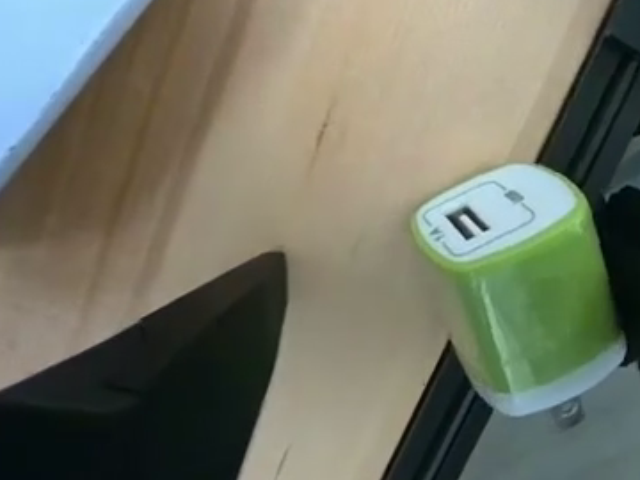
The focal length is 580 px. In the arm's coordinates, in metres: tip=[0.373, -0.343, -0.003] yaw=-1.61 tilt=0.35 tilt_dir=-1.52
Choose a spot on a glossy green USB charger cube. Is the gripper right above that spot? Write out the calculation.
Glossy green USB charger cube: at (518, 290)
Going straight down, the gripper lands at: (454, 271)
Gap right in the image ≈ 0.003 m
Gap up in the image ≈ 0.005 m (measured in the arm's xy plane; from this camera angle, the point appears below the landing spot)
Image right, in the arm's axes = (cos(yaw), sin(yaw)) = (cos(-1.61), sin(-1.61)) = (-0.039, -0.999)
Image up, in the arm's axes = (-sin(yaw), cos(yaw)) = (0.999, -0.039)
Move = gap right × image right + gap up × image up = 0.003 × (-0.039, -0.999) + 0.005 × (0.999, -0.039) = (0.005, -0.003) m
Target = tip + move = (0.373, -0.343) + (0.005, -0.003) = (0.378, -0.346) m
Length of the move = √(0.005² + (-0.003)²) = 0.006 m
Lined up (within 0.02 m)? 0.006 < 0.02, so yes
